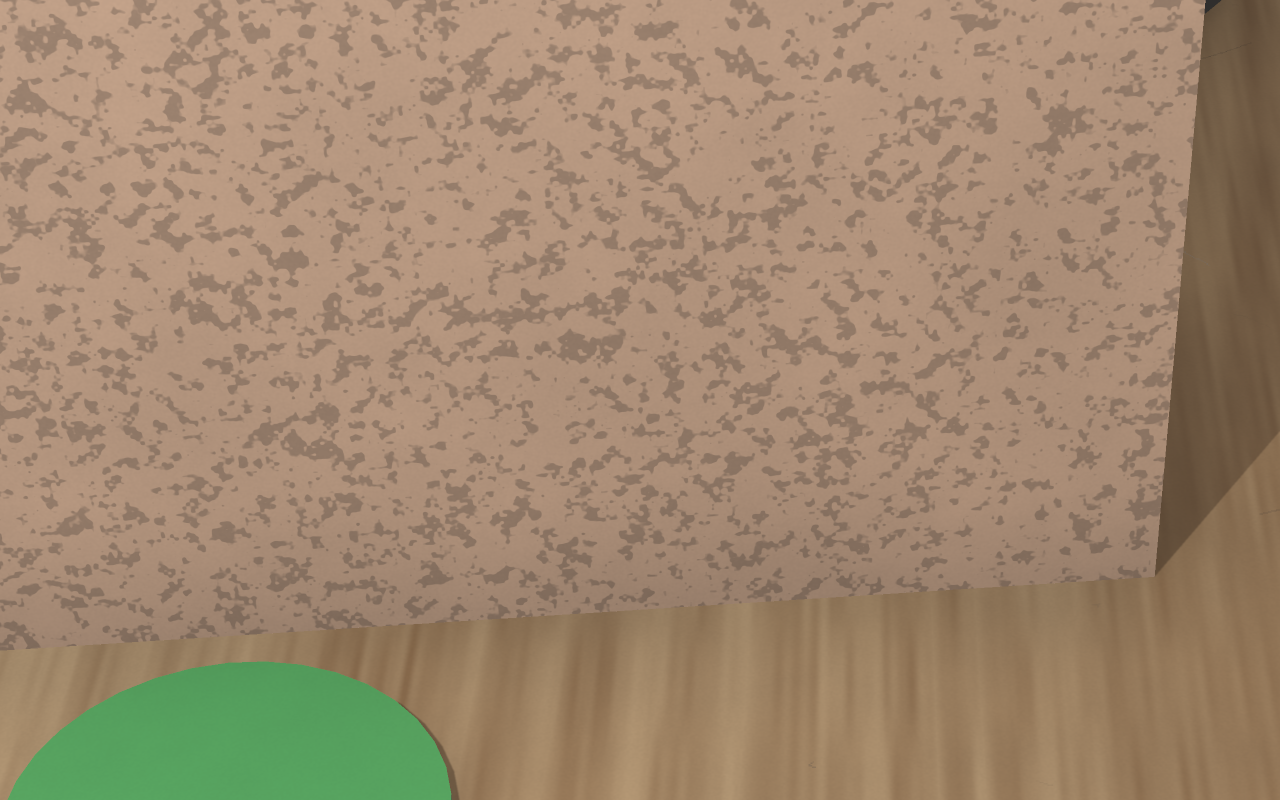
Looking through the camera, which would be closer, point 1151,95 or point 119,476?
point 1151,95

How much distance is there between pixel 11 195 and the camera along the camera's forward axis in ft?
1.923

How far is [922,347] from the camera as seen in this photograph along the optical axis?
0.621m

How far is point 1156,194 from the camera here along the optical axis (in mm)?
600

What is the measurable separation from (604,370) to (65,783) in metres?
0.141

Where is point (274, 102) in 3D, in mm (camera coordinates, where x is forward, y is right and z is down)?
(576, -71, -58)

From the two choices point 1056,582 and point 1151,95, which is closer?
point 1151,95

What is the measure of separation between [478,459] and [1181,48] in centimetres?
17.0

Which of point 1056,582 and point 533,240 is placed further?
point 1056,582

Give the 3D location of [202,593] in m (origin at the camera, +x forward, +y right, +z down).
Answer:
(0.651, -0.096, 0.042)

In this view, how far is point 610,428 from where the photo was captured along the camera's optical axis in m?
0.629

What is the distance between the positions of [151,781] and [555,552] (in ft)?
0.328

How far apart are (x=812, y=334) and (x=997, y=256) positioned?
41mm

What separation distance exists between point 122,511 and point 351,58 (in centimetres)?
12.3

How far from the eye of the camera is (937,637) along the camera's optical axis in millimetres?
650

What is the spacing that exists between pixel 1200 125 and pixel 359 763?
32.0 centimetres

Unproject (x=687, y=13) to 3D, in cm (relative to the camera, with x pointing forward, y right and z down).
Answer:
(56.9, 0.9, -7.4)

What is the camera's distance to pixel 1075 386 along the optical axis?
0.629m

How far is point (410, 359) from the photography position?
0.616 meters

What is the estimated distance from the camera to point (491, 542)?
0.647 metres

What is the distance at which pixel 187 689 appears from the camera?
640 millimetres
